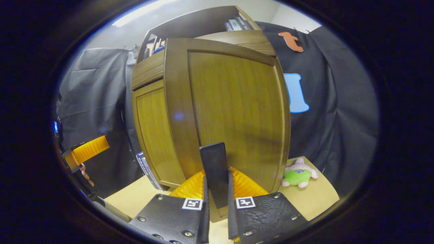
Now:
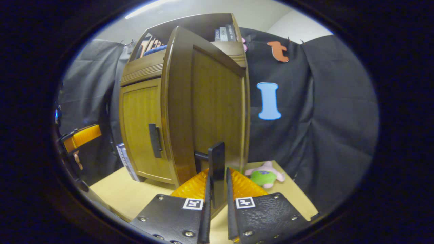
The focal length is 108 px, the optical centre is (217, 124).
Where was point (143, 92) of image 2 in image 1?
[158, 91]
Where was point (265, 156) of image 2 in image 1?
[296, 152]
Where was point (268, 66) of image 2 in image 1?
[286, 56]
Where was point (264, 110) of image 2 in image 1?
[292, 102]
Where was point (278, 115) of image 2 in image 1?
[306, 107]
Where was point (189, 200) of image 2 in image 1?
on the gripper
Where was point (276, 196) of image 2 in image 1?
on the gripper
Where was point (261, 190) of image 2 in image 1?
on the gripper
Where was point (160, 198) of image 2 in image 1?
on the gripper
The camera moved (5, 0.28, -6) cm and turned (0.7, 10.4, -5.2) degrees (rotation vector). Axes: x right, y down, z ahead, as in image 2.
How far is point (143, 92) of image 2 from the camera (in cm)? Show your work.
Same point in image 1: (158, 91)
Lens distortion: too large to triangulate
Estimated depth ≈ 33.4 cm
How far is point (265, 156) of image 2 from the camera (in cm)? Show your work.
Same point in image 1: (296, 152)
Lens distortion: too large to triangulate
Estimated depth ≈ 77.1 cm
